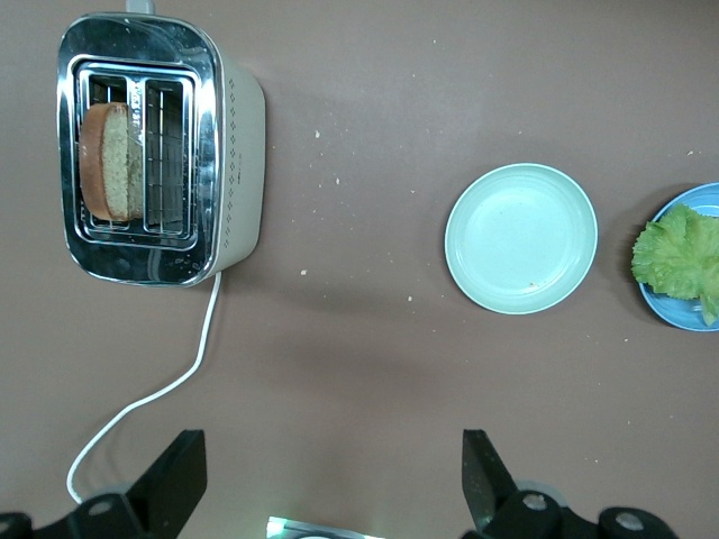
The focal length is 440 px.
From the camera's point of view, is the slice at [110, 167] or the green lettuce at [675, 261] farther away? the green lettuce
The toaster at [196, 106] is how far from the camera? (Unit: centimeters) 39.2 cm
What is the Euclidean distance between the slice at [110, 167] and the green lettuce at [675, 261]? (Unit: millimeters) 642 mm
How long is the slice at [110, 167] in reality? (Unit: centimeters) 9.9 cm
